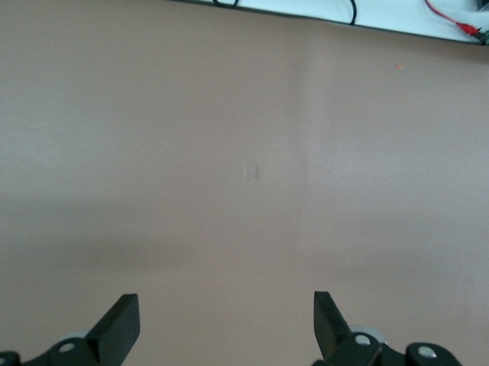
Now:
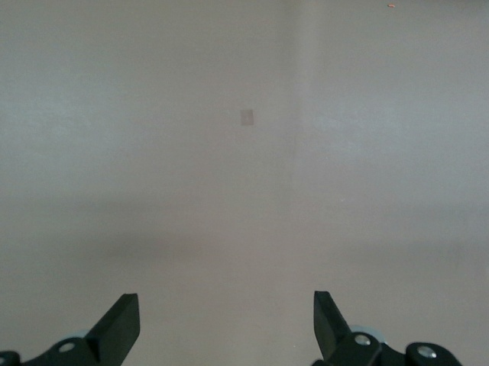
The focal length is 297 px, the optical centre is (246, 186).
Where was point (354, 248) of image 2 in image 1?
[361, 312]
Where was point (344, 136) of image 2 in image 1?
[351, 195]
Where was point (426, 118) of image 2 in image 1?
[432, 178]
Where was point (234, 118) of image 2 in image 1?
[237, 174]
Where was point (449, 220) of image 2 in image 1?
[455, 282]
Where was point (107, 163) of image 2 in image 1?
[94, 220]
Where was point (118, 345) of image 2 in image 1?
on the gripper
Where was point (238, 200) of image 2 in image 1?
[239, 262]
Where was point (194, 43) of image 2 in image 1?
[197, 94]
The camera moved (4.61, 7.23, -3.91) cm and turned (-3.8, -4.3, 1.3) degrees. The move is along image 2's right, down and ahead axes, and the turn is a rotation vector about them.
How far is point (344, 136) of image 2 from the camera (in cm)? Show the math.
In image 1: (351, 195)
Lens distortion: small
Corrected for the turn = (351, 195) rotated by (3.8, 4.3, -1.3) degrees = (377, 173)
Parallax in y = 173 - 136 = 37 px
Pixels from centre = 173 - 186 = -13 px
Depth = (focal length * move down - pixels from centre * move ahead) / parallax = (297 * 7.23 - (-13) * (-3.91)) / 37 = (2147.31 - 50.83) / 37 = 2096.48 / 37 = 56.7 cm
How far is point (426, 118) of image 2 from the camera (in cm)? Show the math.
In image 1: (432, 178)
Lens distortion: small
Corrected for the turn = (432, 178) rotated by (3.8, 4.3, -1.3) degrees = (465, 153)
Parallax in x = 465 - 426 = 39 px
Pixels from centre = 465 - 246 = 219 px
Depth = (focal length * move right - pixels from centre * move ahead) / parallax = (297 * 4.61 - 219 * (-3.91)) / 39 = (1369.17 - (-856.29)) / 39 = 2225.46 / 39 = 57.1 cm
